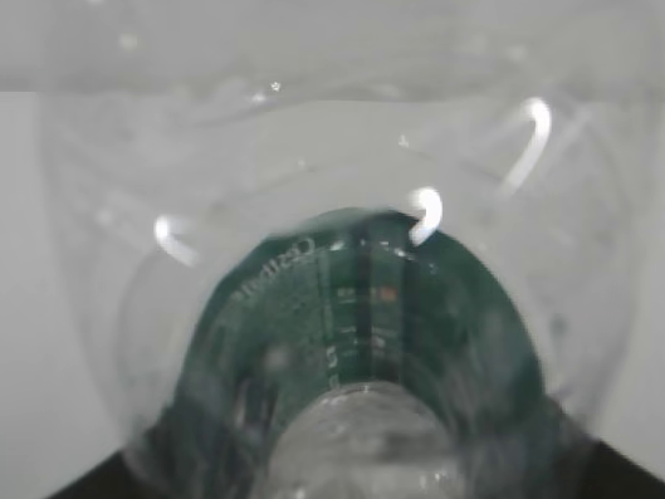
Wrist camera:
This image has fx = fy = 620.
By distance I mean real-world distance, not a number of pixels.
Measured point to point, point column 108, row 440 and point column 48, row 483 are 1.8 centimeters apart.
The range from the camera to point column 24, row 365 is 21.0 centimeters.
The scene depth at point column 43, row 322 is 22.5 centimeters.
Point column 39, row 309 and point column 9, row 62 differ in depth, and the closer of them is point column 39, row 309.
